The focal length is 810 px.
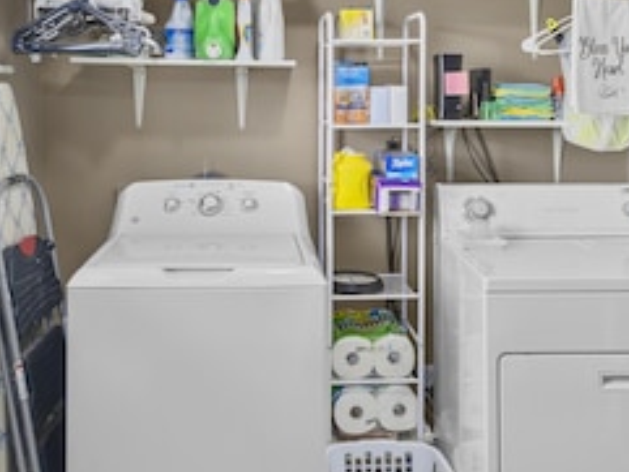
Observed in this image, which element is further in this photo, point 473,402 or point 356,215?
point 356,215

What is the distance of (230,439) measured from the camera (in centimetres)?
215

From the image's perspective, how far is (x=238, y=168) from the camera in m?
2.99

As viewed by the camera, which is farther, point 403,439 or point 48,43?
point 403,439

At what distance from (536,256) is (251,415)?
3.22ft

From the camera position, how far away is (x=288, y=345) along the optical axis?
2133 millimetres

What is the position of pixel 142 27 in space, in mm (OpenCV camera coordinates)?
(-540, -656, 2434)

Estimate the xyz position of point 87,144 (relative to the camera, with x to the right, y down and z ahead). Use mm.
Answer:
(-841, -345, 2935)

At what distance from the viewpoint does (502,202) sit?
110 inches

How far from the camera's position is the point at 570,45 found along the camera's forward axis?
2.63 meters

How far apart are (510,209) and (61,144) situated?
1.63m

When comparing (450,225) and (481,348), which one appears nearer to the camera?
(481,348)

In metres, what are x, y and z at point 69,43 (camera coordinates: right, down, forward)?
(-0.74, -0.58, 2.35)

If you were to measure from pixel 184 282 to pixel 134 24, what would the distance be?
0.84 m

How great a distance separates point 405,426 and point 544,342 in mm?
735

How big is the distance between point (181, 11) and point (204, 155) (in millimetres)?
549

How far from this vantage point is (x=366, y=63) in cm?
293

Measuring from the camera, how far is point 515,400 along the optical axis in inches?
87.6

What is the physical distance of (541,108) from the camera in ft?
9.27

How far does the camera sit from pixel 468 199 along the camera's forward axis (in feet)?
9.12

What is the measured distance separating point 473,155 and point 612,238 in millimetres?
561
